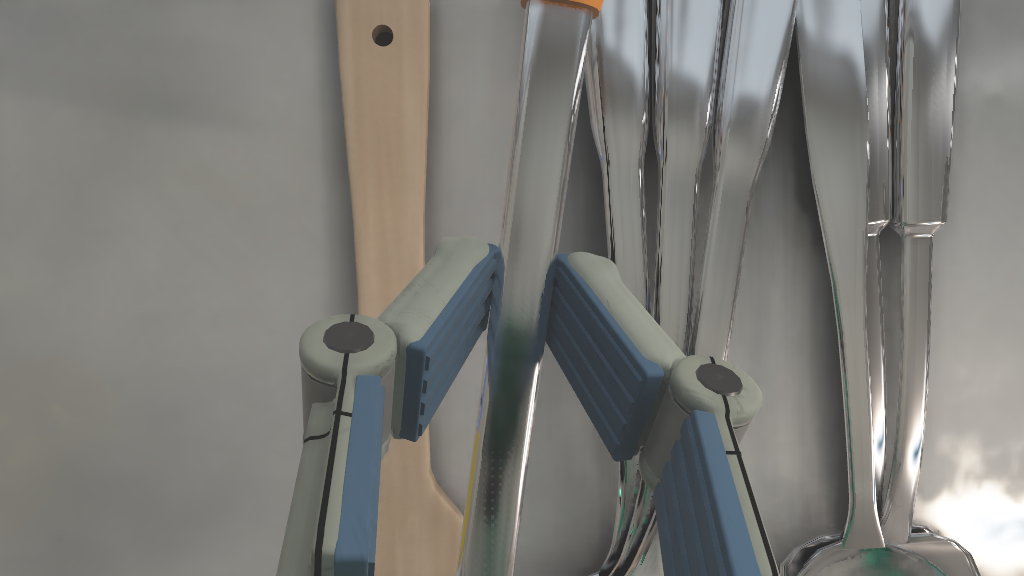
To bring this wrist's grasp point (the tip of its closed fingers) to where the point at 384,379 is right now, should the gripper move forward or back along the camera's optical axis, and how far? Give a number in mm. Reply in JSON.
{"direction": "back", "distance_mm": 37}

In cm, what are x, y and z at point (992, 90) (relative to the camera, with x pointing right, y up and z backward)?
(18.5, 7.6, -22.2)

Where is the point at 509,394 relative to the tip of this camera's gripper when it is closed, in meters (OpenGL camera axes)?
(-0.003, -0.019, -0.002)

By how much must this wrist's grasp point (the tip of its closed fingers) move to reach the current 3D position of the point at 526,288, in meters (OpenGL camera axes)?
(0.001, 0.005, 0.000)

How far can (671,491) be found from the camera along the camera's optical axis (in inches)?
3.60

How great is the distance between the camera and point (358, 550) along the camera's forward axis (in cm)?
6.2

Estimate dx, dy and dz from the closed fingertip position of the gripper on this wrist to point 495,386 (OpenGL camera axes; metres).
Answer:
(-0.006, -0.017, -0.001)

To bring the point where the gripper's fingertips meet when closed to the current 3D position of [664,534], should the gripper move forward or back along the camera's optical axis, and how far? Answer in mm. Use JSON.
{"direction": "back", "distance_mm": 36}

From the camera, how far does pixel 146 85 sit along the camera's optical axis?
7.73 inches

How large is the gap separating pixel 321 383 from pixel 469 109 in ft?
0.472

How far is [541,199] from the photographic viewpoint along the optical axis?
0.410ft

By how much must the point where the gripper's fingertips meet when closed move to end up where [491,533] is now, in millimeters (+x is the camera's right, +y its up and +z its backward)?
(-7, -51, -5)

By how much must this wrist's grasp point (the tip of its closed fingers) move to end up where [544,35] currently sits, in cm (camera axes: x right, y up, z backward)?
(0.5, 5.9, 0.5)

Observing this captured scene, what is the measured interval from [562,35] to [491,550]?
11.5 centimetres

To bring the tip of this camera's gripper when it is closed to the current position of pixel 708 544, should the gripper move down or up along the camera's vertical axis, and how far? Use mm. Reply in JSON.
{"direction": "down", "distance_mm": 28}

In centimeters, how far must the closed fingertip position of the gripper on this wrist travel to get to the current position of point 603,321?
2.3

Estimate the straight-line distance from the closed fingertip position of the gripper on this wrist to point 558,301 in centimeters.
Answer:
0.9

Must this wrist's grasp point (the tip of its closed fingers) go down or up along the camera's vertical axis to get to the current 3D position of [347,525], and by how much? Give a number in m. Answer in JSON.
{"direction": "down", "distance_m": 0.021}

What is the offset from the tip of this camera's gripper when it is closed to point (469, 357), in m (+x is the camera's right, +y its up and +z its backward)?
(-0.018, -0.021, -0.092)
